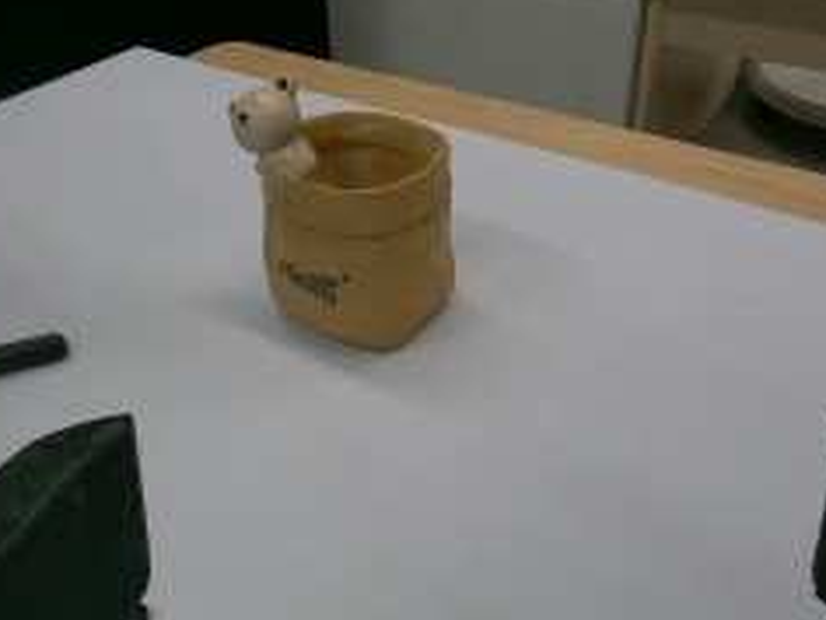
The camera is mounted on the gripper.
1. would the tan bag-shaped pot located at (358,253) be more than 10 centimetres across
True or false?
False.
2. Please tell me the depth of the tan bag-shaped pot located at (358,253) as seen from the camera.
29.5 centimetres.
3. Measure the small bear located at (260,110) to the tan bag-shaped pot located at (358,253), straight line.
6.4 centimetres.
